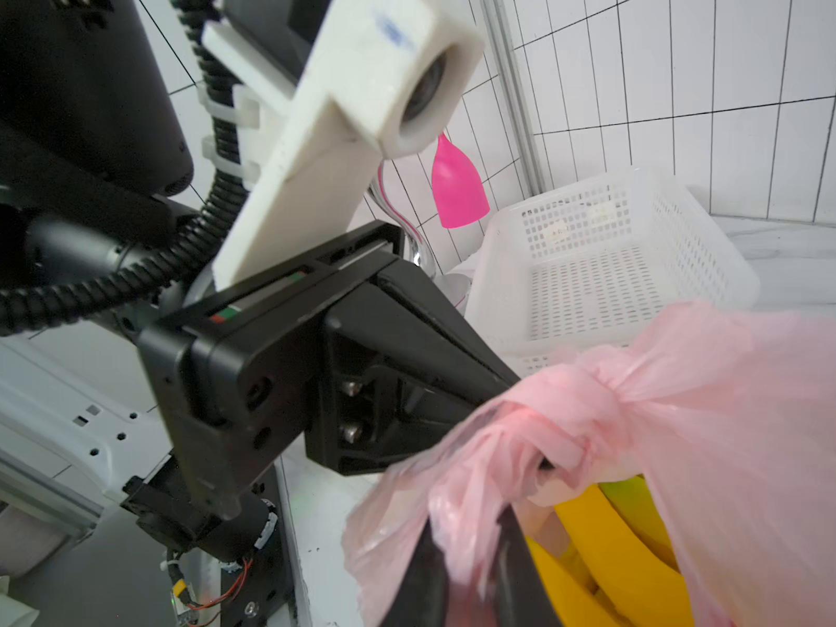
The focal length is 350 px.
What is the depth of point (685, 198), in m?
0.414
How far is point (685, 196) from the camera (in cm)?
41.7
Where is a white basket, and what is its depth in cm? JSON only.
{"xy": [614, 246], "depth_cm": 58.8}
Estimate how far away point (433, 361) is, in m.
0.107
